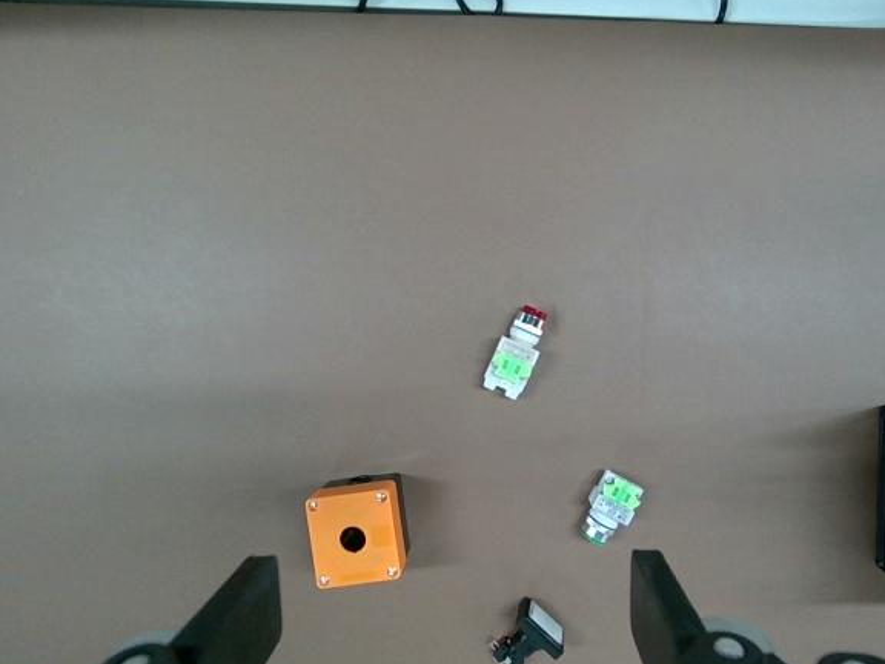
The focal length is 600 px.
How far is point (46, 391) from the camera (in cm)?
55.1
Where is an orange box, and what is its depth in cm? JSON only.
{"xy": [357, 515], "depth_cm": 49.6}
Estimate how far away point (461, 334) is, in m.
0.56
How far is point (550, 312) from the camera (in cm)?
55.6
